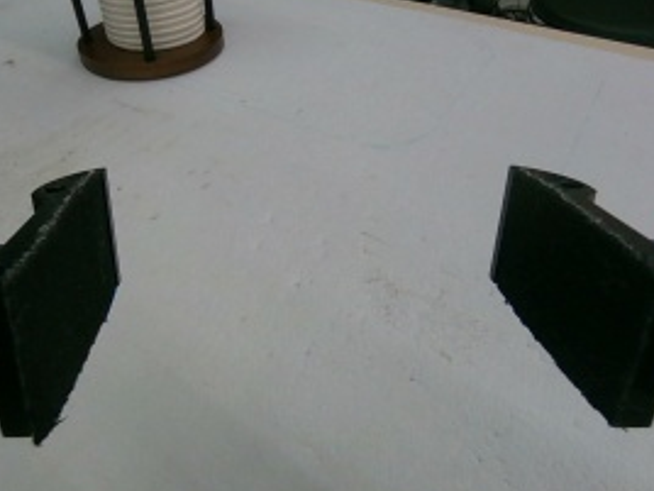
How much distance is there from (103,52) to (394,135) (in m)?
0.211

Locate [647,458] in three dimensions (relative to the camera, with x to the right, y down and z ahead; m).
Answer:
(0.098, 0.065, 0.177)

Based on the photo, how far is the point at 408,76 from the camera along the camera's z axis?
0.355 metres

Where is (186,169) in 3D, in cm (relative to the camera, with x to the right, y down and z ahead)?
(-7.4, -4.0, 27.3)

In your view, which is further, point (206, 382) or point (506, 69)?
point (506, 69)

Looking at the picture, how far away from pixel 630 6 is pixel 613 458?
1093 millimetres

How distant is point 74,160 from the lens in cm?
27.6

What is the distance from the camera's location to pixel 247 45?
0.387m

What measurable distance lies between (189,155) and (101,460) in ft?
0.554

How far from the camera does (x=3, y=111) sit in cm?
31.0

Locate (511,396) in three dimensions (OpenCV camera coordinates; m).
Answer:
(0.061, 0.051, 0.189)

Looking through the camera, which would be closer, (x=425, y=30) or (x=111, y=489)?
(x=111, y=489)

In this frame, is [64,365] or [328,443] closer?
[64,365]

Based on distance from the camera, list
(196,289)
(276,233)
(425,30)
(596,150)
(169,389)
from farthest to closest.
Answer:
(425,30), (596,150), (276,233), (196,289), (169,389)

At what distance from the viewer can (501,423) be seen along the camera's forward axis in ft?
0.595

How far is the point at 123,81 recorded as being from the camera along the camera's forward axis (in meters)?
0.343

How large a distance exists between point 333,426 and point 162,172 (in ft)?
0.532

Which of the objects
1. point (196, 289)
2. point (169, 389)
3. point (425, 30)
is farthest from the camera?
point (425, 30)

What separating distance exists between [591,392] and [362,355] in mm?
110

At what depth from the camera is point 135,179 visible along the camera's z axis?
0.265 meters

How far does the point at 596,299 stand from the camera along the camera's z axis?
0.297ft

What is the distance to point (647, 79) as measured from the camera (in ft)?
1.183

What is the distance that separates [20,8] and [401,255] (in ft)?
1.403
